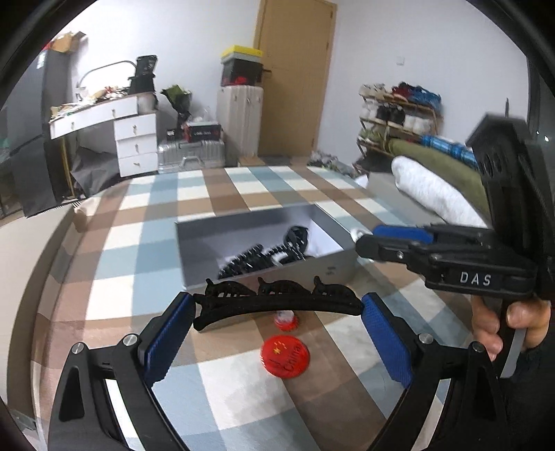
[request] camera to the red round badge at column 285, row 354 distance pls
[reply] The camera is separated from the red round badge at column 285, row 354 by 16.7cm.
[request] Of the spot at pixel column 420, row 109 and the smaller red-and-white badge at column 284, row 318, which has the smaller depth?
[reply] Comparing the spot at pixel column 420, row 109 with the smaller red-and-white badge at column 284, row 318, the nearer to the camera is the smaller red-and-white badge at column 284, row 318.
[request] How far back from the lens is the spot at pixel column 138, row 140?
[reply] The spot at pixel column 138, row 140 sits 123.7cm from the camera.
[request] Less than 50cm between the lens and the spot at pixel column 157, row 257?
[reply] yes
